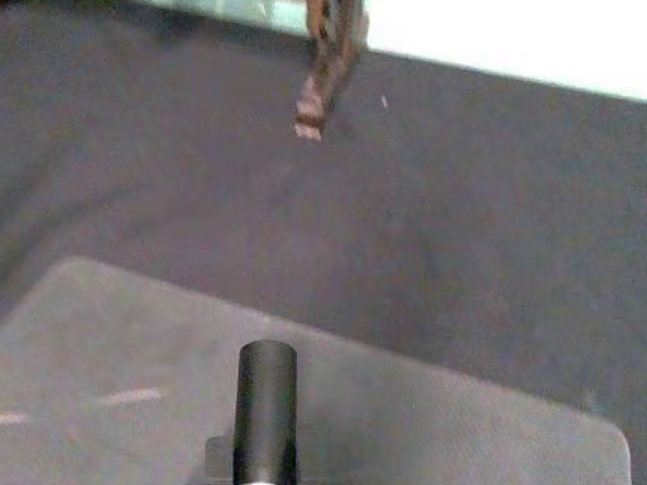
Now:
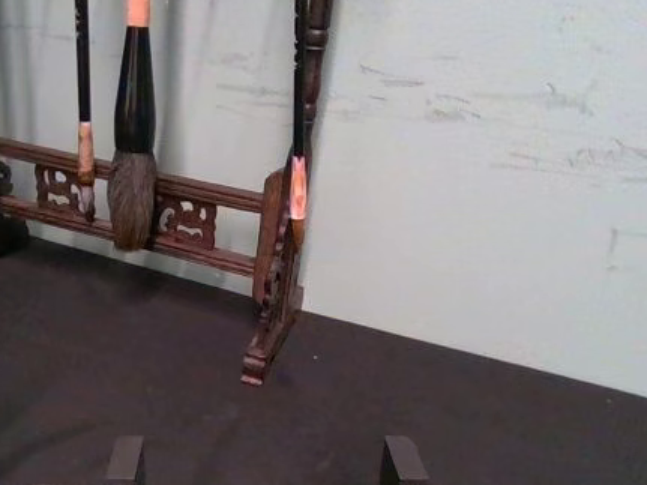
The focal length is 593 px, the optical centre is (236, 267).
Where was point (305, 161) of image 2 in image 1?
out of view
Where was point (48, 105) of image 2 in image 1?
out of view
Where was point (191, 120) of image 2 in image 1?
out of view
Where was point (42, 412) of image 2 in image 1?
[67, 179]
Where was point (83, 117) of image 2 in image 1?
out of view
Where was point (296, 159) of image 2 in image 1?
out of view
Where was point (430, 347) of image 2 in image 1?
[526, 85]
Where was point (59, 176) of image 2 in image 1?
out of view
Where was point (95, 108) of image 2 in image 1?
out of view
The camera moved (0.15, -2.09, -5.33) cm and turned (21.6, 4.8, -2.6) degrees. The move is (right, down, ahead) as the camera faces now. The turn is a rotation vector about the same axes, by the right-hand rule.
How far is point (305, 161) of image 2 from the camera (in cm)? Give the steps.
Same point in image 1: out of view, so can't triangulate
Depth ≈ 34.1 cm
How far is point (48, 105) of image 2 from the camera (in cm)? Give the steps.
Same point in image 1: out of view, so can't triangulate
Depth ≈ 47.1 cm
